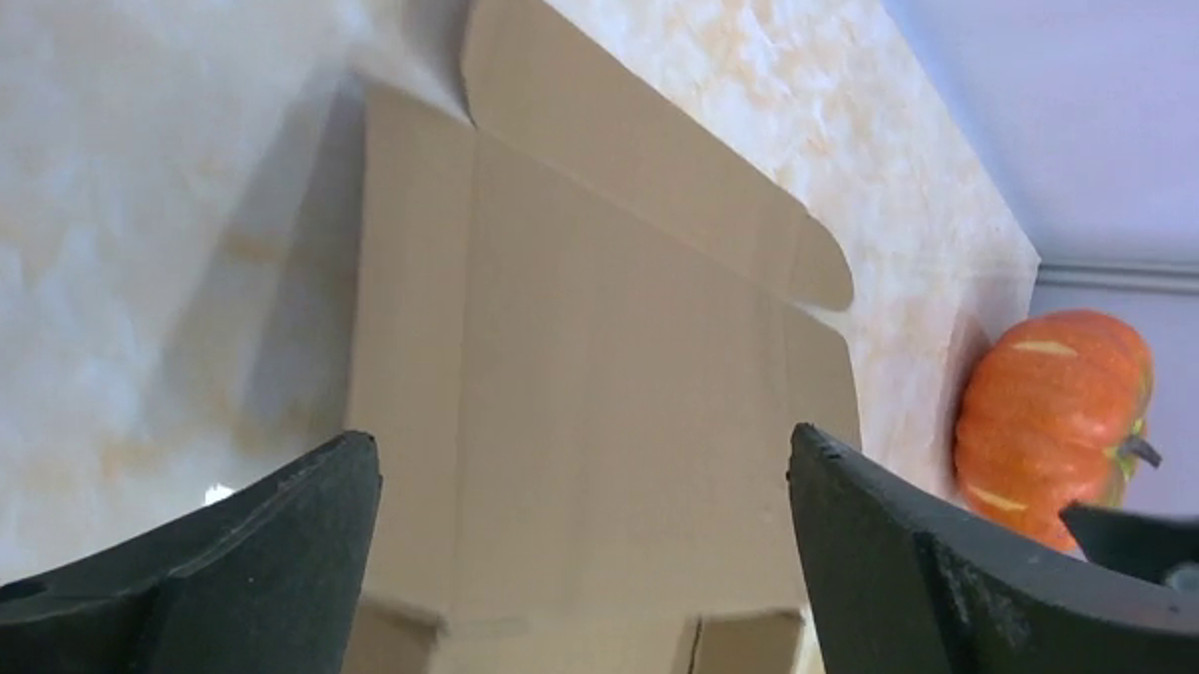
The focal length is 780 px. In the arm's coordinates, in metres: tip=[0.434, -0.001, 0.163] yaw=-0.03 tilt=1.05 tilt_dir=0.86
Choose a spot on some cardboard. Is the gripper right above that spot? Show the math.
Cardboard: at (593, 357)
Going straight down, the gripper lands at: (248, 369)
Error right in the image ≈ 0.132 m
Error up in the image ≈ -0.008 m
Image right, in the arm's axes = (cos(yaw), sin(yaw)) = (cos(-0.03), sin(-0.03)) = (1.000, -0.030)
Image up, in the arm's axes = (-sin(yaw), cos(yaw)) = (0.030, 1.000)
Move = error right × image right + error up × image up = 0.132 × (1.000, -0.030) + (-0.008) × (0.030, 1.000) = (0.132, -0.012) m
Goal = tip + move = (0.434, -0.001) + (0.132, -0.012) = (0.566, -0.013) m
Length of the move = √(0.132² + (-0.012)²) = 0.133 m
Lined up (within 0.02 m)? 0.133 ≥ 0.02, so no
